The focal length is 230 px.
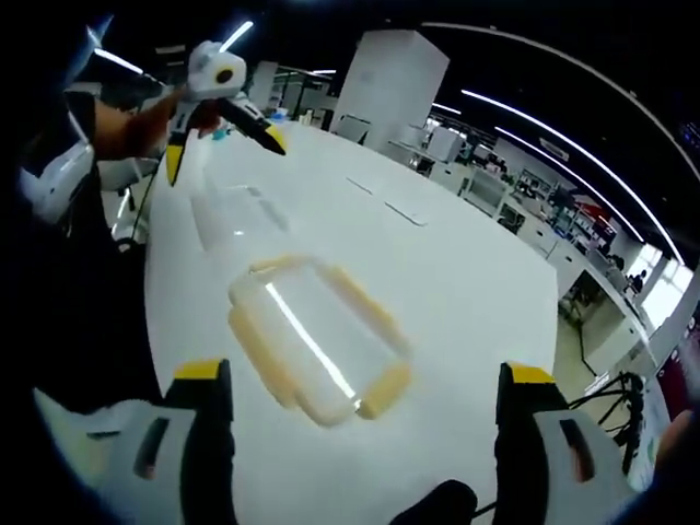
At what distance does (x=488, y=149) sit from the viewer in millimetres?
4990

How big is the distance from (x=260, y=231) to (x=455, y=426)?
0.389 meters

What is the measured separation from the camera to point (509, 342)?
0.316 metres

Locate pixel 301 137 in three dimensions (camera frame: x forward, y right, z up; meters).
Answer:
(1.165, -0.351, 0.750)

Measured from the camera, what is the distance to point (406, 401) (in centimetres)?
20.3

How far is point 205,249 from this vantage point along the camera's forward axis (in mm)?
280

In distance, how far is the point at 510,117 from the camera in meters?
3.811

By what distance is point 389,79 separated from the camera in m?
2.428

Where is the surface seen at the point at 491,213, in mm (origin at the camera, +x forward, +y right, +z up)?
(2080, 1348, 538)

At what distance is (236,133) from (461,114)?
6155 mm

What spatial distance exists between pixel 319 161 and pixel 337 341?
738 mm

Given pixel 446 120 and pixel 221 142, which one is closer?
pixel 221 142

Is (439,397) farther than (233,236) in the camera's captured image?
No

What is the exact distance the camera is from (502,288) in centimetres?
45.5

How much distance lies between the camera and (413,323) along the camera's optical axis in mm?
297

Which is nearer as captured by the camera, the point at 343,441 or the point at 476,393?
the point at 343,441

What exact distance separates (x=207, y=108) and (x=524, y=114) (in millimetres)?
5233

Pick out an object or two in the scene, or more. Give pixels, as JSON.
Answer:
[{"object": "clear lid", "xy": [235, 224]}]
